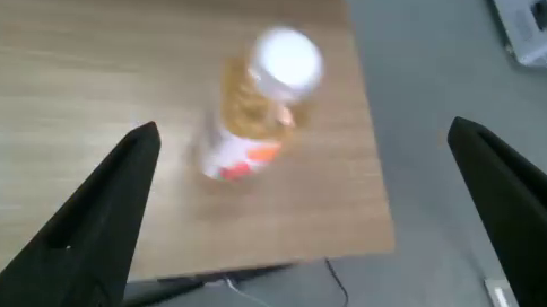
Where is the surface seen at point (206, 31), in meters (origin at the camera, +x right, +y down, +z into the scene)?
(-0.077, -0.142, 0.424)

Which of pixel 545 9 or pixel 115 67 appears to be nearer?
pixel 115 67

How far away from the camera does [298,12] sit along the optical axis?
484 mm

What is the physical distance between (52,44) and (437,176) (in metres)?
1.44

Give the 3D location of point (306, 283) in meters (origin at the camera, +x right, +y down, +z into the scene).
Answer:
(0.107, 0.415, 1.176)

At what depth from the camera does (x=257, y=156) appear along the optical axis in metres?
0.29

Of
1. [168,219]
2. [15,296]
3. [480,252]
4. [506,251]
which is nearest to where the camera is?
[15,296]

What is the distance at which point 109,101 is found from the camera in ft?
1.18

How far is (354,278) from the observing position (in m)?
1.24

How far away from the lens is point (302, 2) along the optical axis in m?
0.49

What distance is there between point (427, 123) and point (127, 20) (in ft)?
4.60

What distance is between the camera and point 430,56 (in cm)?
166.2

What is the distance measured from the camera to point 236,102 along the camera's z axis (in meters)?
0.24

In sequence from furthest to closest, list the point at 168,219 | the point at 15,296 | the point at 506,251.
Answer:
the point at 168,219 > the point at 506,251 > the point at 15,296

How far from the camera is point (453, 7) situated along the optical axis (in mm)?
1822

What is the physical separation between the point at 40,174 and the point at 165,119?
4.81 inches

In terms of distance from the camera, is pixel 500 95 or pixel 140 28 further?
pixel 500 95

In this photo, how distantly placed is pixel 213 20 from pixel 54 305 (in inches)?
16.18

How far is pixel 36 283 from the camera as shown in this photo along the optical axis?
68 millimetres

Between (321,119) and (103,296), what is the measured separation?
385 mm

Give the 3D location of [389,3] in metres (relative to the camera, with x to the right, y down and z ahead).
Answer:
(0.531, -0.686, 1.670)

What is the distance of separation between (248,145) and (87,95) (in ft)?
0.62

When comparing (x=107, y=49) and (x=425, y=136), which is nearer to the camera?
(x=107, y=49)
